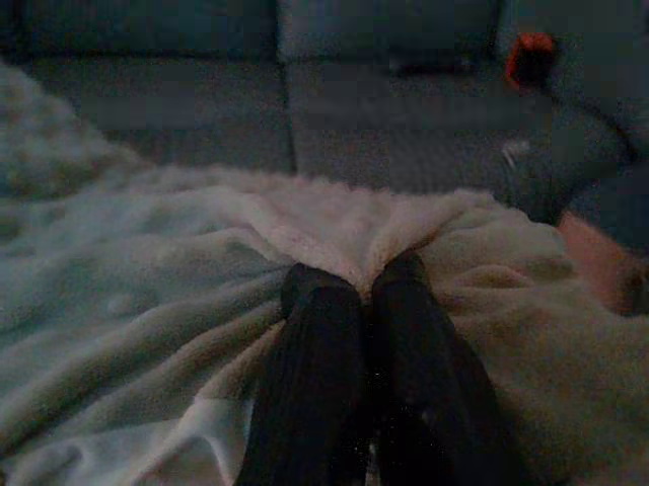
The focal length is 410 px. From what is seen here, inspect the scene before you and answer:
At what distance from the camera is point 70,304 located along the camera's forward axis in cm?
10.3

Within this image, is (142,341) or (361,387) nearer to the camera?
(361,387)

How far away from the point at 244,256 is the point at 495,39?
3.156ft

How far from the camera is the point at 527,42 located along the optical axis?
0.78m

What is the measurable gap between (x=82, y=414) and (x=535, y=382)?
9.1cm

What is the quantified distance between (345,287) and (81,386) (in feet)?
0.20

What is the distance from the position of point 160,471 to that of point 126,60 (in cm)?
97.1

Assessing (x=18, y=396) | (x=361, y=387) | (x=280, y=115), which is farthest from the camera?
(x=280, y=115)

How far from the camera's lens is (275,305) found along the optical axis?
0.331 ft

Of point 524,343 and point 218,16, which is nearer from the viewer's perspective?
point 524,343

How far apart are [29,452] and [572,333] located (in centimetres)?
11.1

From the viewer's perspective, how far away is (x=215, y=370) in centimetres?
9.2

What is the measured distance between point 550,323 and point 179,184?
0.12 meters

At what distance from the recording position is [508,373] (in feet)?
0.27

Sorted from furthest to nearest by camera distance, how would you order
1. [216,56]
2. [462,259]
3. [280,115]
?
[216,56] > [280,115] > [462,259]

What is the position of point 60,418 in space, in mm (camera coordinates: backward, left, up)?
(-84, 54, -37)

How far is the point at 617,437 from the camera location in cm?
6.7

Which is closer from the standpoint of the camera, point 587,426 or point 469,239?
point 587,426

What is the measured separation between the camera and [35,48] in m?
0.90

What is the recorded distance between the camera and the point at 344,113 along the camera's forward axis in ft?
2.08

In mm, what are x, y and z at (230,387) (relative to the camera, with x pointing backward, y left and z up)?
(-80, 18, -29)

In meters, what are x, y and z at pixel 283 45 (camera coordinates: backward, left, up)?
(-0.897, 0.088, 0.425)

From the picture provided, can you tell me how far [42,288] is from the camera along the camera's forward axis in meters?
0.10
